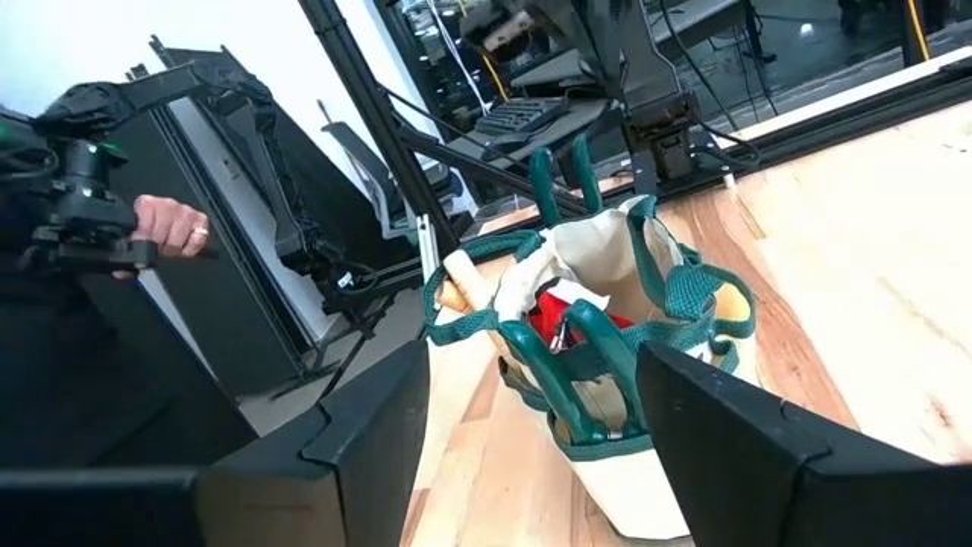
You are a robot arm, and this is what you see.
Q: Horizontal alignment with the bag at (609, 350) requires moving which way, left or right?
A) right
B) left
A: A) right
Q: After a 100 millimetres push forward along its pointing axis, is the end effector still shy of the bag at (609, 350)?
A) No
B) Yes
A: A) No
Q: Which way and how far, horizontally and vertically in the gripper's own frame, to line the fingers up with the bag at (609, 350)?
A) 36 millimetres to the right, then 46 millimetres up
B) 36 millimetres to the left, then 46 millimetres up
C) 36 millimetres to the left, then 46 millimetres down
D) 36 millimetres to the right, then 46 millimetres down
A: D) 36 millimetres to the right, then 46 millimetres down
